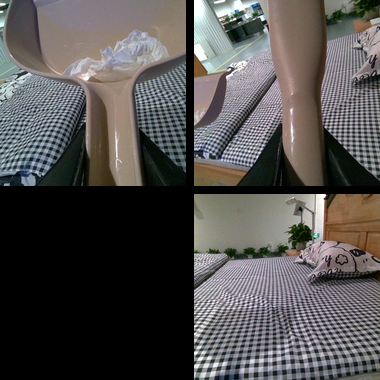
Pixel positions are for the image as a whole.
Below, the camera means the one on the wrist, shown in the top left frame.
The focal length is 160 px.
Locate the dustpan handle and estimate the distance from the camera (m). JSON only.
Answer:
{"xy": [112, 116], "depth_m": 0.096}

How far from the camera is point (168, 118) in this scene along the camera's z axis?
52.1 centimetres

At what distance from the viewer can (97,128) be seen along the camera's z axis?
8.8cm

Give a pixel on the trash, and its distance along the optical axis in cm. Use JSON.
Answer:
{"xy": [124, 55], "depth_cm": 14.1}

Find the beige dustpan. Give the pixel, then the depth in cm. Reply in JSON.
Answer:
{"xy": [87, 26], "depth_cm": 21.0}

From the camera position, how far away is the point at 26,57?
0.577ft

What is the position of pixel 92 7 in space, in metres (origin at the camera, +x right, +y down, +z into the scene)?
(0.000, -0.116, 0.210)

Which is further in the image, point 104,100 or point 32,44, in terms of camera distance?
point 32,44

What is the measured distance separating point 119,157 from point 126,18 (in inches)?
6.77

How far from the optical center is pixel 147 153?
0.238 ft

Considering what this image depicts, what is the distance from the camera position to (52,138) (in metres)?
0.48

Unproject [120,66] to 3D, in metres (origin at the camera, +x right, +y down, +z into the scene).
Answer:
(0.024, -0.023, 0.135)

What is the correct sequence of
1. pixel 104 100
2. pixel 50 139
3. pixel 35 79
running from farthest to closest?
pixel 35 79 → pixel 50 139 → pixel 104 100

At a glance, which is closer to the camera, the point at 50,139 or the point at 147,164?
the point at 147,164

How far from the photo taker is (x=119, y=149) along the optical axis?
0.275ft

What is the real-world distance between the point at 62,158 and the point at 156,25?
17.7cm

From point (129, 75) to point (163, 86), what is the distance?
65.3 cm

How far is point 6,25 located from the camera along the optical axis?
18.1 centimetres

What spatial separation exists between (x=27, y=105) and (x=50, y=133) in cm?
27.0

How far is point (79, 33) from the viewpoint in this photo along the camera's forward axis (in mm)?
211
